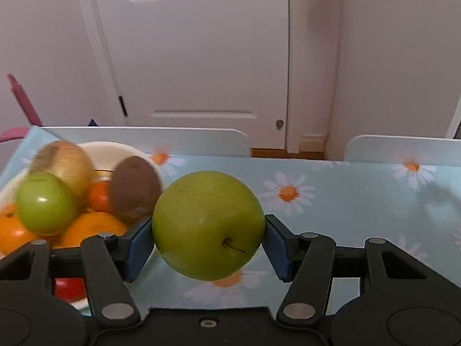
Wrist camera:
Q: Making a collage where they overlap and the real depth order is kept, which of the kiwi located at <133, 191> or the green apple located at <209, 221> goes behind?
A: the kiwi
Q: If the green apple located at <209, 221> and the kiwi located at <133, 191> were both pushed leftward across the camera's view, which of the green apple located at <209, 221> or the kiwi located at <133, 191> would be in the lead?
A: the kiwi
Q: Suppose someone rolled the green apple located at <209, 221> directly at the kiwi located at <133, 191>. Would it head toward the right or left of the photo?
A: left
Q: Would the kiwi located at <133, 191> lead if the kiwi located at <133, 191> and the green apple located at <209, 221> got reeled in toward the camera together?
A: no
